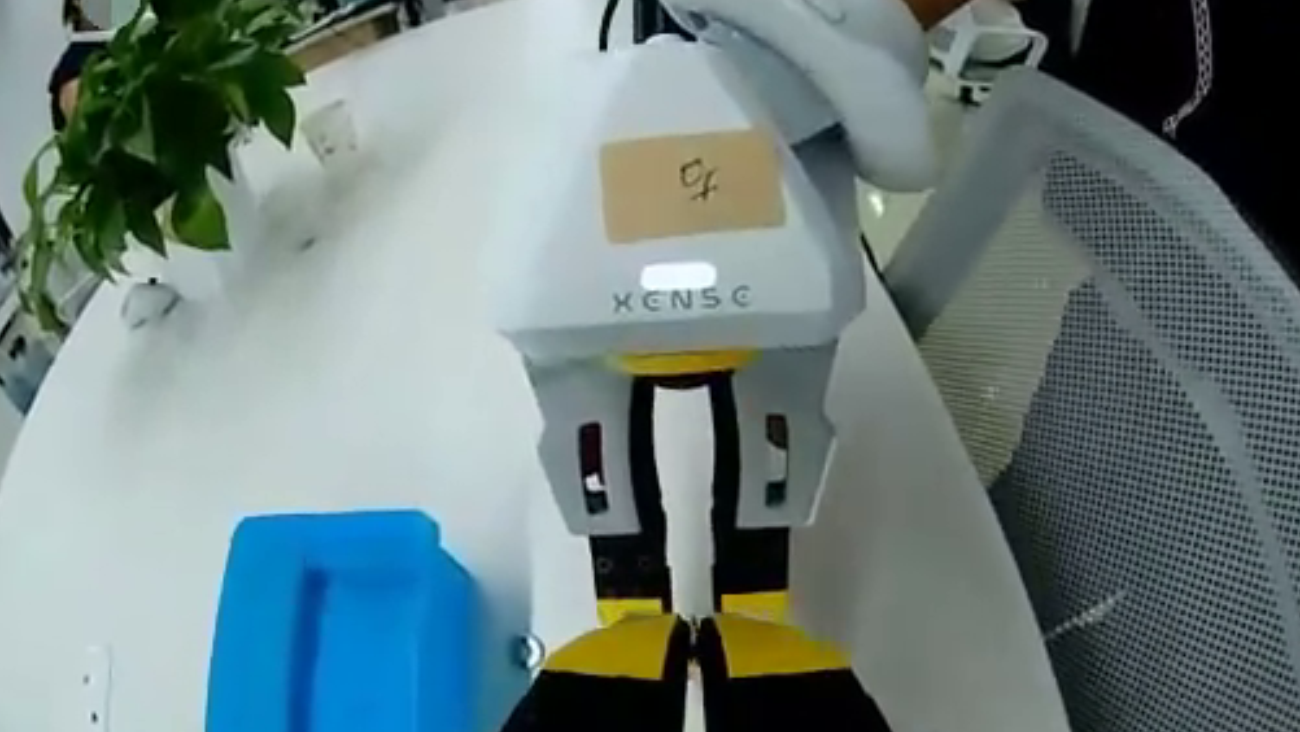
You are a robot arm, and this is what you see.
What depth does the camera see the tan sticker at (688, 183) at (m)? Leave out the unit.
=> 0.073
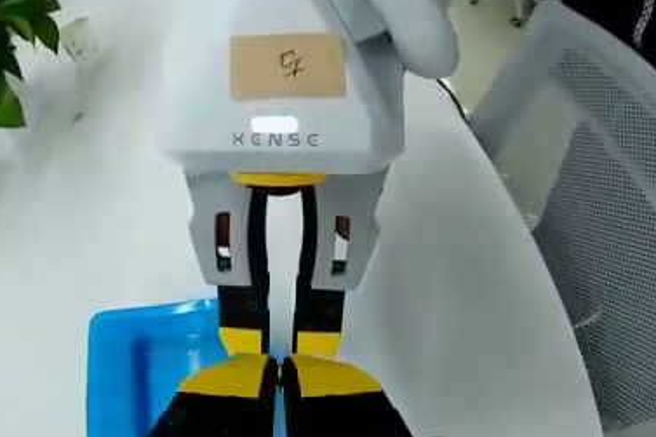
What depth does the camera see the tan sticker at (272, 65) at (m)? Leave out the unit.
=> 0.078
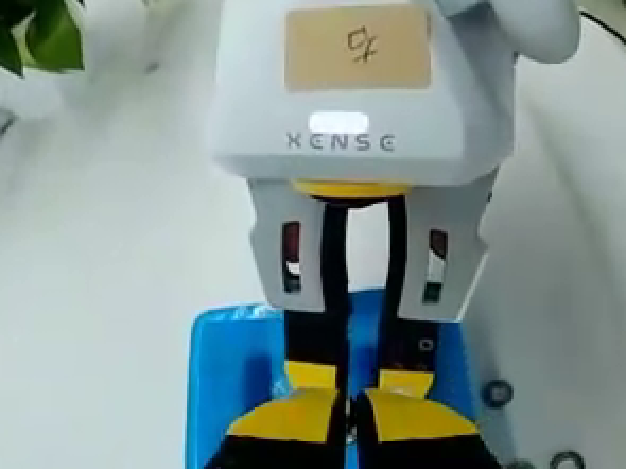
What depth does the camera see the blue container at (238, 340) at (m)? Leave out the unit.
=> 0.214
